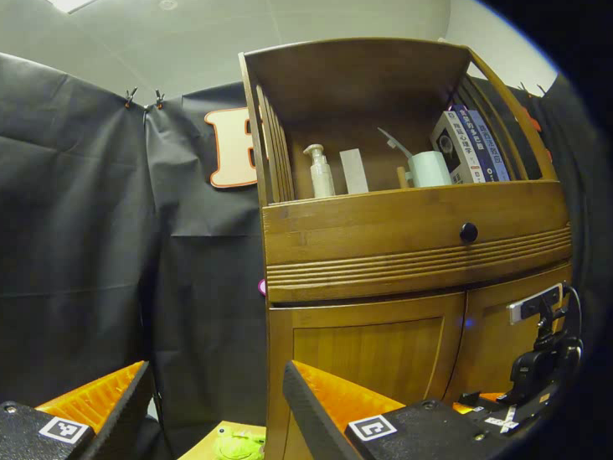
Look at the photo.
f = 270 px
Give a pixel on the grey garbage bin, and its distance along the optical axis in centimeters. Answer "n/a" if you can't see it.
n/a

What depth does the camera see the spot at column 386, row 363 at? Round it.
33 centimeters from the camera.

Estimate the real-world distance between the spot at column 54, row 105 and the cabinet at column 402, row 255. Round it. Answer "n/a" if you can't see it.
I'd say 75 centimeters.

